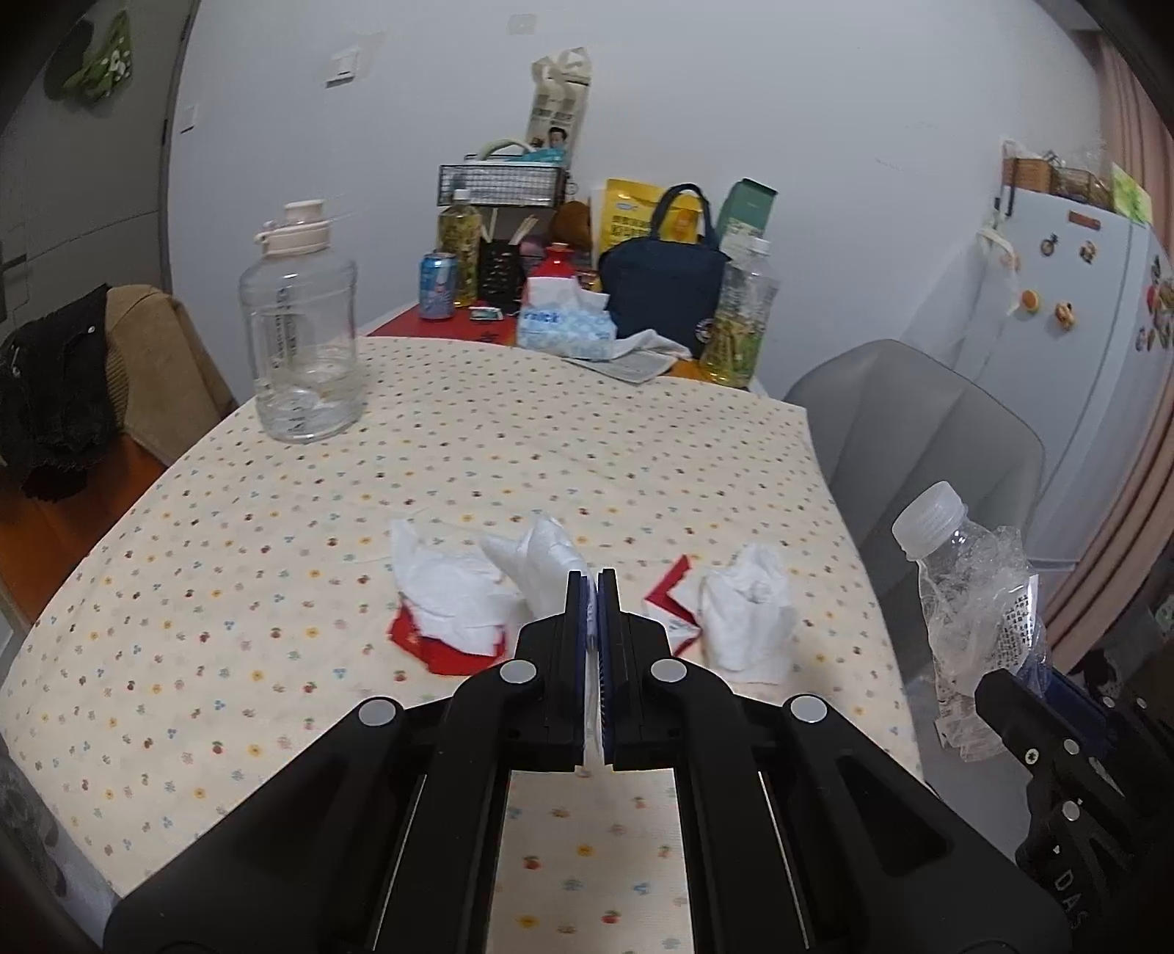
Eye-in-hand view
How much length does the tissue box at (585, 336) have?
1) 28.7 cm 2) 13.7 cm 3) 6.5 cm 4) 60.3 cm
2) 13.7 cm
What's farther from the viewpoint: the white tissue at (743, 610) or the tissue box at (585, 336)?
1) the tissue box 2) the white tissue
1) the tissue box
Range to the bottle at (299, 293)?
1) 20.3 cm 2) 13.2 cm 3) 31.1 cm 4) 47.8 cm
3) 31.1 cm
